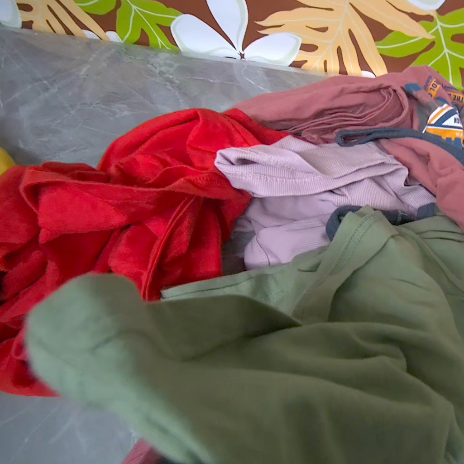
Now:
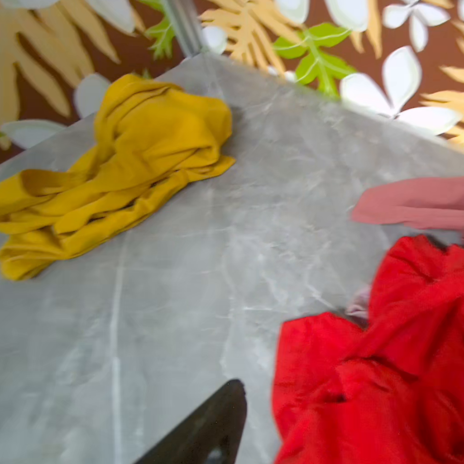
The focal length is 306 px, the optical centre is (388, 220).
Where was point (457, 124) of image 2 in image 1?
[301, 47]
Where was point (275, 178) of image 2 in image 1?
[101, 138]
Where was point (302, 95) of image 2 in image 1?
[127, 51]
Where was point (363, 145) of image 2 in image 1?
[203, 87]
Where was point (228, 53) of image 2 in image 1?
[29, 25]
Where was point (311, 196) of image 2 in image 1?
hidden
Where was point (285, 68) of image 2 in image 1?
[103, 28]
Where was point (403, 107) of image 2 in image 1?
[244, 43]
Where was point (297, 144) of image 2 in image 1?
[125, 100]
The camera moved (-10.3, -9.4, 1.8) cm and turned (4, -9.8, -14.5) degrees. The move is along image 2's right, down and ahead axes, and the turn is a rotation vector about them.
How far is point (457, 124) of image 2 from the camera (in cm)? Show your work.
Same point in image 1: (301, 47)
Lens distortion: small, but non-square pixels can throw off triangulation
Estimated depth ~ 50.5 cm
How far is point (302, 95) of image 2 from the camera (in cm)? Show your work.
Same point in image 1: (127, 51)
Lens distortion: small, but non-square pixels can throw off triangulation
Estimated depth ~ 55.8 cm
